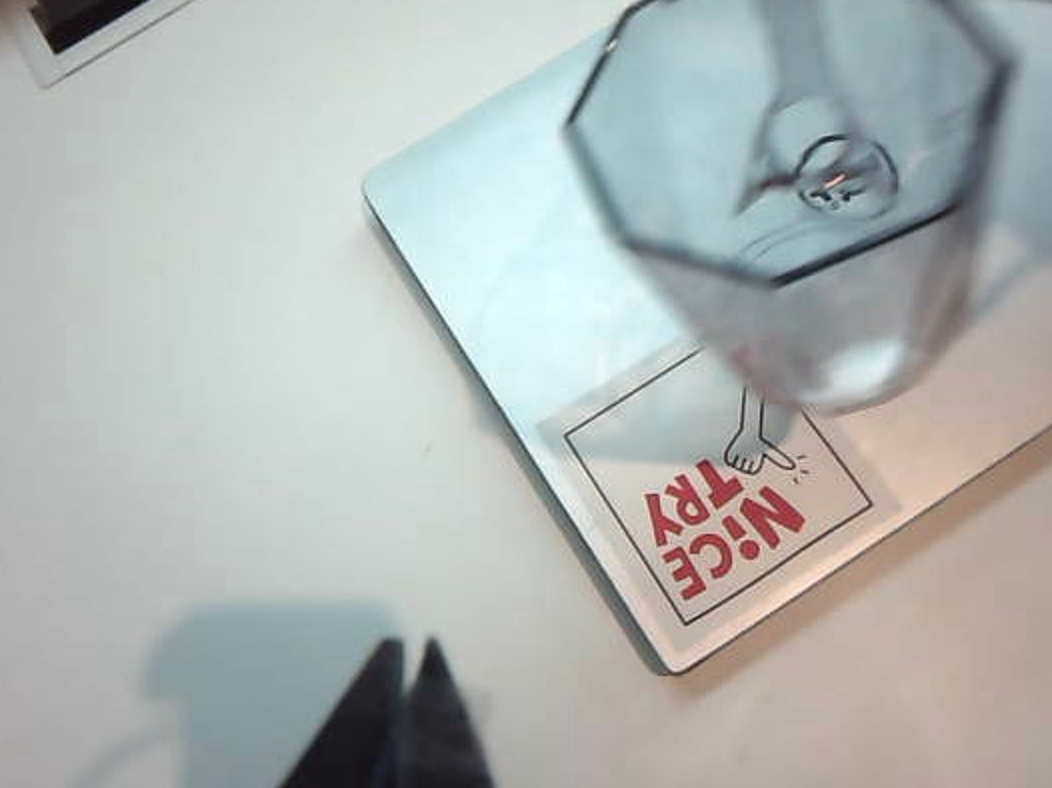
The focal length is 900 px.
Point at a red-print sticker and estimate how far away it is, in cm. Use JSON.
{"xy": [725, 483], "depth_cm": 31.9}
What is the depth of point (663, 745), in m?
0.311
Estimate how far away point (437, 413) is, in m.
0.362
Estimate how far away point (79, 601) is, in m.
0.355
